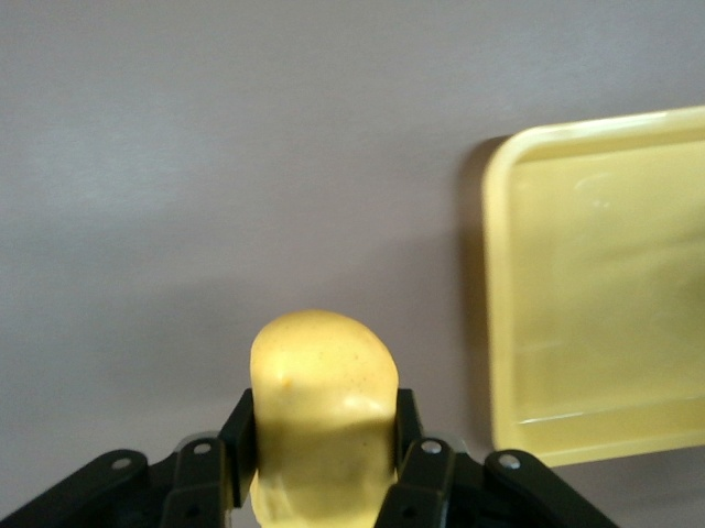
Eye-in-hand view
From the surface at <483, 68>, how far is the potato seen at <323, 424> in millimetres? ~258 millimeters
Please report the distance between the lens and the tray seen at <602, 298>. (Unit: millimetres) ~331 millimeters
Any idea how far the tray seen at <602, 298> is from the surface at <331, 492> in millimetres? ~287 millimeters
